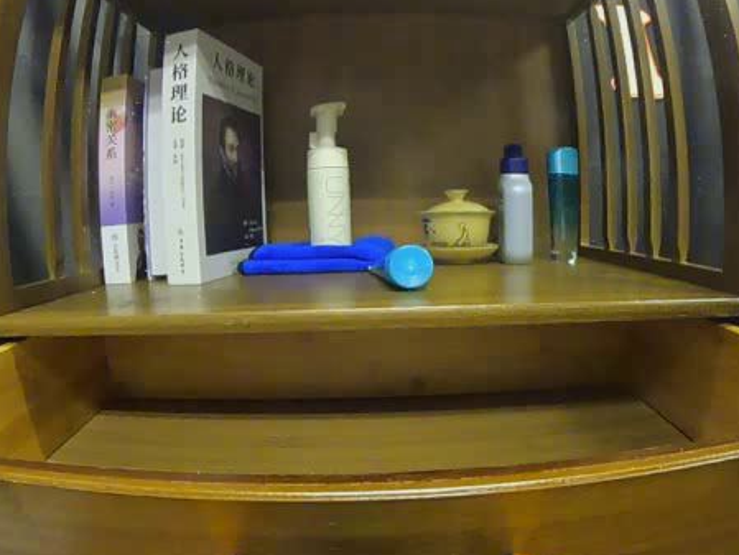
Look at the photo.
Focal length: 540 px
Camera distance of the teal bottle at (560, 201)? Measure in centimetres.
56.4
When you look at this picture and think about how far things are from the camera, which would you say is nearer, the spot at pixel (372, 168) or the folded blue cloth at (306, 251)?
folded blue cloth at (306, 251)
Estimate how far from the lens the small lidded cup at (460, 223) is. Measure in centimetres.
52.9
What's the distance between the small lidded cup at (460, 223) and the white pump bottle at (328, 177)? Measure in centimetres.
14.4
